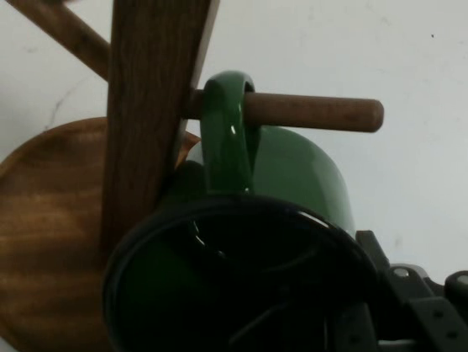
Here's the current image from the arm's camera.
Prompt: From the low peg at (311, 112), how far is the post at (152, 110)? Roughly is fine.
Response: 0.04 m

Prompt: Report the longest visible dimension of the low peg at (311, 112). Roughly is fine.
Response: Probably 0.04 m.

